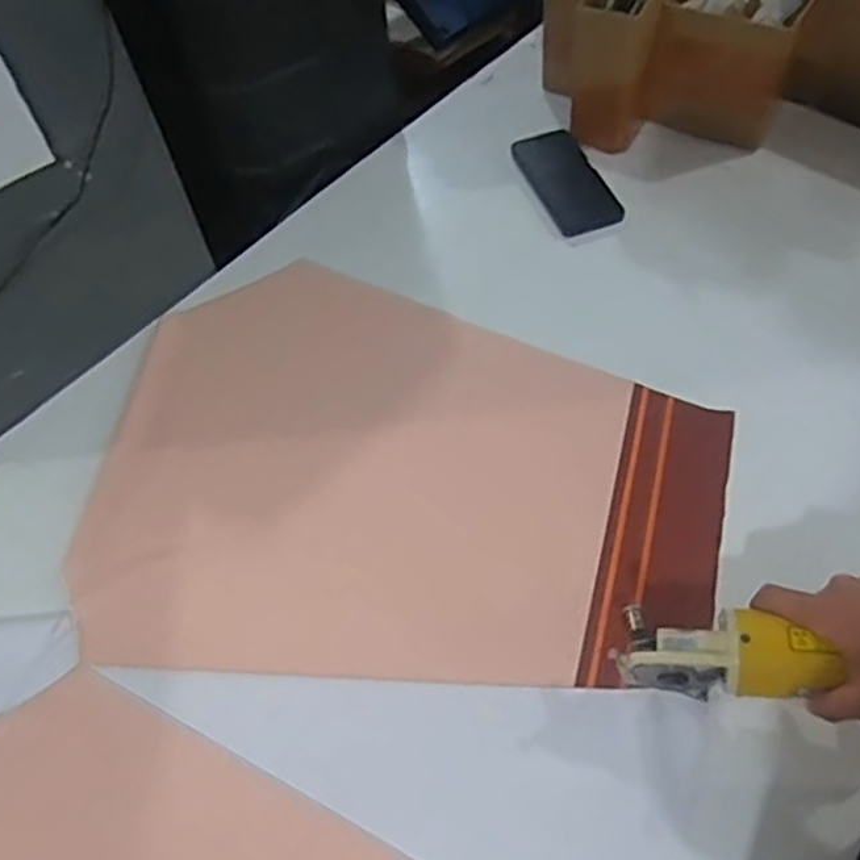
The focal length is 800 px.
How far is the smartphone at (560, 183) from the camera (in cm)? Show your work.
Edges: (537, 135), (598, 231)
Real span parallel to the image plane ≈ 13.8 cm
Span in the image = √((598 - 537)² + (231 - 135)²) = 114 px
Depth = focal length × real span / span in the image = 800 × 13.8 / 114 = 96.8 cm
